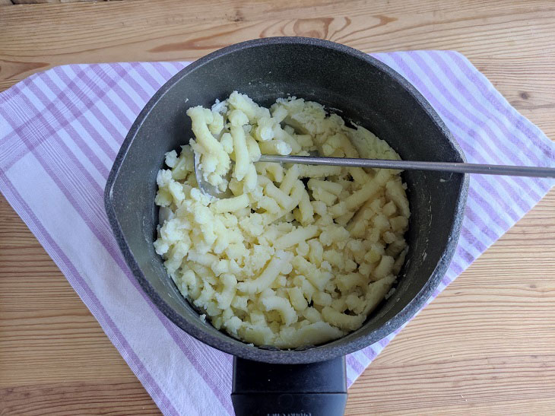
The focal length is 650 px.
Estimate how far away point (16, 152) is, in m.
0.404
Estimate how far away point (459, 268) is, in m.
0.380
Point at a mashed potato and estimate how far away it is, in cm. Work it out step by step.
Position in the image: (282, 223)
Edges: (188, 114), (371, 310)
Span in pixels = √((371 - 188)² + (310 - 114)²) = 268 px
Actual span ≈ 14.3 cm
Distance from the camera = focal length · actual span / span in pixels = 650 · 14.3 / 268 = 34.7 cm
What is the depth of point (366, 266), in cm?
34.5
